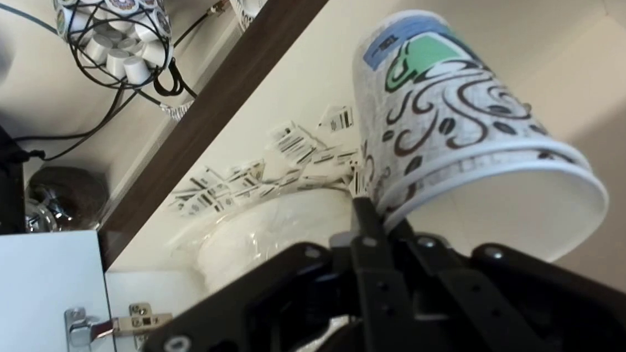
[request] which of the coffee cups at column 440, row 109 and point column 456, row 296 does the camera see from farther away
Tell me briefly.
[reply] The coffee cups at column 440, row 109 is the farther one.
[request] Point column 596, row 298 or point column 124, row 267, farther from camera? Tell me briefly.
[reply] point column 124, row 267
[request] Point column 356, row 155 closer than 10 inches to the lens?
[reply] No.
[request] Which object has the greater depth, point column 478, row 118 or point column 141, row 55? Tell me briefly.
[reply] I'd go with point column 141, row 55.
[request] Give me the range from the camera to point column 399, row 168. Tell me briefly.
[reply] That's 5.9 inches.
